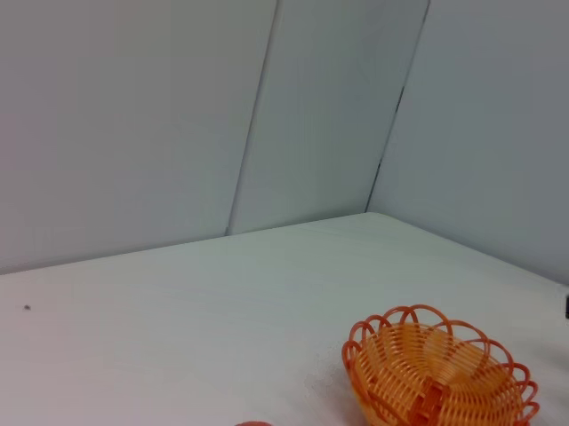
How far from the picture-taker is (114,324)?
39.8cm

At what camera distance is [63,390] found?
0.317m

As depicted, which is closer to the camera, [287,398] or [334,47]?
[287,398]

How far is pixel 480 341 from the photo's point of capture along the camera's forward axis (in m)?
0.511

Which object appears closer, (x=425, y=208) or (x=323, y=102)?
(x=323, y=102)

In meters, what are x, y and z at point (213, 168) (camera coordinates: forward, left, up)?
(0.570, 0.068, 0.050)

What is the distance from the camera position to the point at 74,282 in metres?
0.441

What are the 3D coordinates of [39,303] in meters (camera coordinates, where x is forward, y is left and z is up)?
(0.400, 0.175, -0.065)

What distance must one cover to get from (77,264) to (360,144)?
48.5 centimetres

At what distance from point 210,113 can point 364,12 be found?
0.281 metres

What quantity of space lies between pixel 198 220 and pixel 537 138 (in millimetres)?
508

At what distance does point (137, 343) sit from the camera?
0.381m

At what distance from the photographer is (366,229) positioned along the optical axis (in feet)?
2.697

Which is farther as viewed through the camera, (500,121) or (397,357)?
(500,121)

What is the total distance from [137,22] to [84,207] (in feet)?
0.516

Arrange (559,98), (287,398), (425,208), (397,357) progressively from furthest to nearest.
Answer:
(425,208)
(559,98)
(397,357)
(287,398)

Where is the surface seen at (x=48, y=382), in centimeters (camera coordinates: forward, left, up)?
(32.1, 13.5, -9.8)

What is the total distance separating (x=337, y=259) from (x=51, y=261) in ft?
1.077

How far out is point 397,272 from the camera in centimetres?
66.3

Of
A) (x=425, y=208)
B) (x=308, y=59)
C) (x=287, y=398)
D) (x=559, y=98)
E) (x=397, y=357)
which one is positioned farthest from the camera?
(x=425, y=208)

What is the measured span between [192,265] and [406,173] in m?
0.488

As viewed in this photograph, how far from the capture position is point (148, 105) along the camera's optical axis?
47.0 centimetres

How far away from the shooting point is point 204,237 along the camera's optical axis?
1.991 feet
